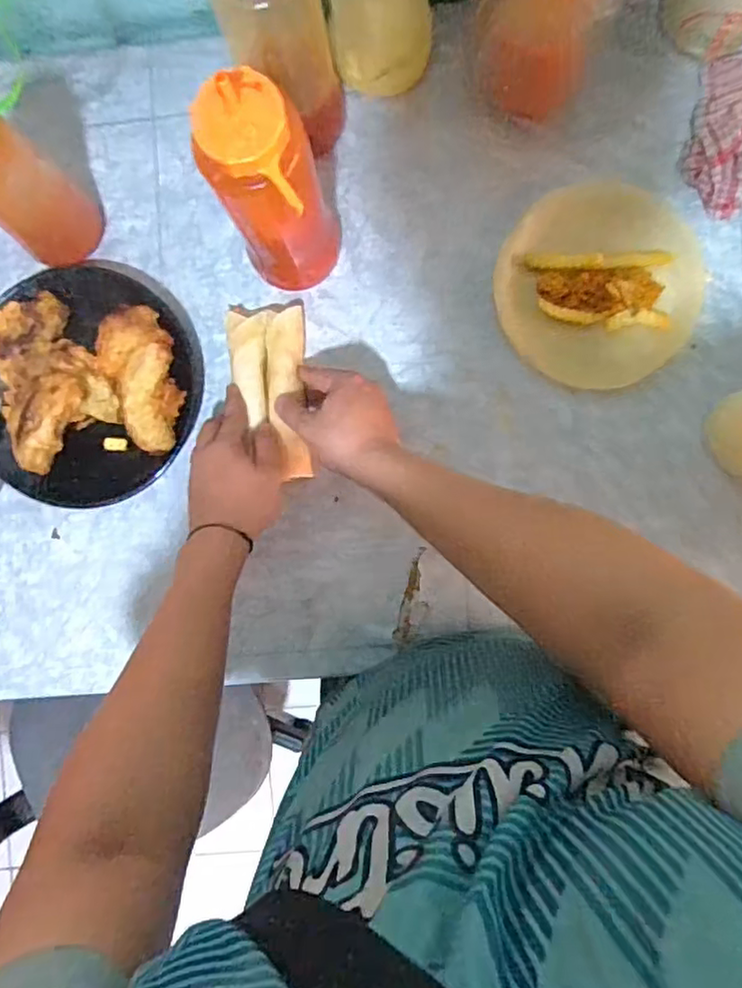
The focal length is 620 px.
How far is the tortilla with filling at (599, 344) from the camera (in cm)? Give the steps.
Endpoints: (492, 286), (707, 286)
True size ~ 19.5 cm
Apparent size = 707 - 492 = 215 px
Distance from the camera = focal length * true size / apparent size = 620 * 19.5 / 215 = 56.2 cm
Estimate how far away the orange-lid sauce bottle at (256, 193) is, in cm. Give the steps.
Endpoints: (209, 77), (325, 280)
True size ~ 18.1 cm
Apparent size = sqrt((325 - 209)**2 + (280 - 77)**2) = 234 px
Distance from the camera = focal length * true size / apparent size = 620 * 18.1 / 234 = 48.0 cm
